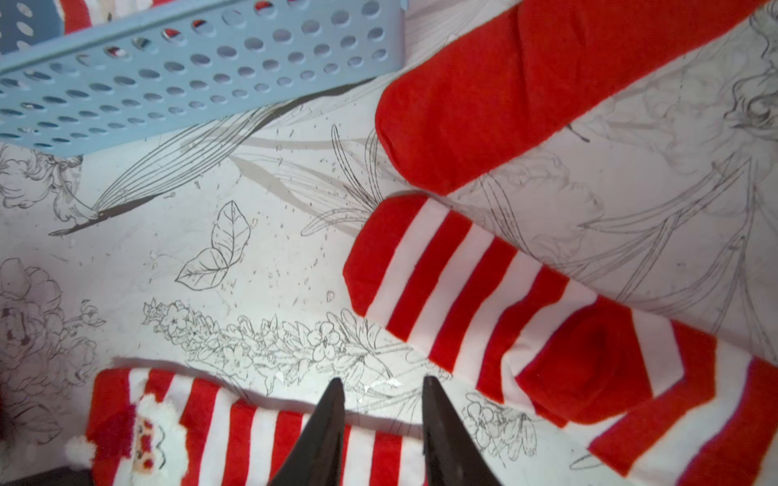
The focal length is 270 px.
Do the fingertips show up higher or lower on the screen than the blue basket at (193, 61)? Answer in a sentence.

In the picture, the fingertips appear lower than the blue basket at (193, 61).

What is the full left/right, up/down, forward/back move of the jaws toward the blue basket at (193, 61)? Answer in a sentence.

Head 3.9 in to the left, 4.0 in up and 4.0 in forward.

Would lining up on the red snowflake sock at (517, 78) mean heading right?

Yes

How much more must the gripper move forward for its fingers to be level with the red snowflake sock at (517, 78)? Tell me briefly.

It's 4.8 in.

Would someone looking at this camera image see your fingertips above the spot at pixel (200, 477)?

Yes.

